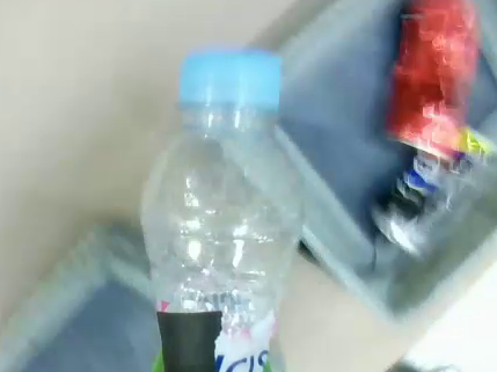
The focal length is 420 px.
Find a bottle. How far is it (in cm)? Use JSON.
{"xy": [221, 214], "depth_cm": 10.6}
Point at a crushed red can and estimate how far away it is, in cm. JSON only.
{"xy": [435, 70], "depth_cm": 24.1}
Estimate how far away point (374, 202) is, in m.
0.320
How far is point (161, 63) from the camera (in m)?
0.270
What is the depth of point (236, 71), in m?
0.110
